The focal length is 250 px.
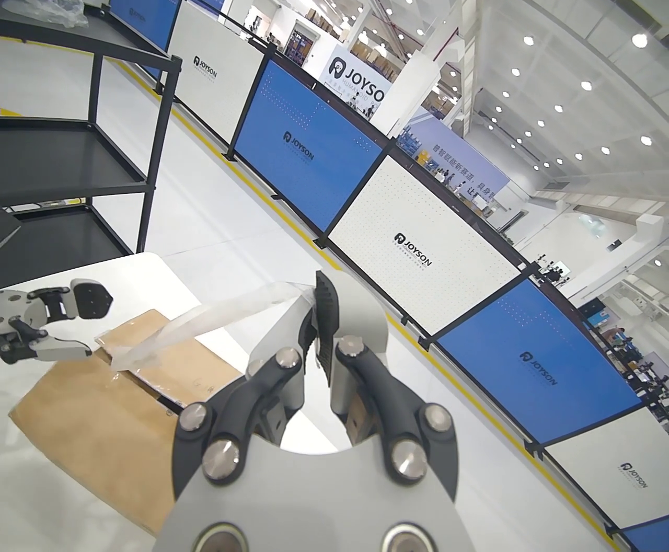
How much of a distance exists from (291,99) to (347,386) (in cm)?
262.0

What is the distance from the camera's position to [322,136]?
7.003 feet

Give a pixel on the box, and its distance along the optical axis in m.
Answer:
(88, 418), 0.322 m

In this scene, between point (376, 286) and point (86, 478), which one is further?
point (376, 286)

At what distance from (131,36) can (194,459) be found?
0.965 meters

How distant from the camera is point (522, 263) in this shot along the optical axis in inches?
73.21

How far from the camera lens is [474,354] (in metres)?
2.225

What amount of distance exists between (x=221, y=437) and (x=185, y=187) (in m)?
2.189

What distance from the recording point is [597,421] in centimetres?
190.4

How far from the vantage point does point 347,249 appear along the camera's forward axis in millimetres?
2353

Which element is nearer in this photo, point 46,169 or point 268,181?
point 46,169

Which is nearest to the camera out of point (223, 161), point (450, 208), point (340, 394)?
point (340, 394)

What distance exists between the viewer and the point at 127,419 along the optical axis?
1.131ft

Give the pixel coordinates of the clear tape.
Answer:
[209, 318]

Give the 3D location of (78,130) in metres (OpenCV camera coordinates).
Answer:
(-0.786, -0.487, 0.754)

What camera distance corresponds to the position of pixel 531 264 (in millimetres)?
1839

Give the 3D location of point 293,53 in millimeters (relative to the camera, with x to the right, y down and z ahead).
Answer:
(-539, -4053, 4235)

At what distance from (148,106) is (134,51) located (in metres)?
2.717

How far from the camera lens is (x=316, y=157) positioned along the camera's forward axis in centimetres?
220.4
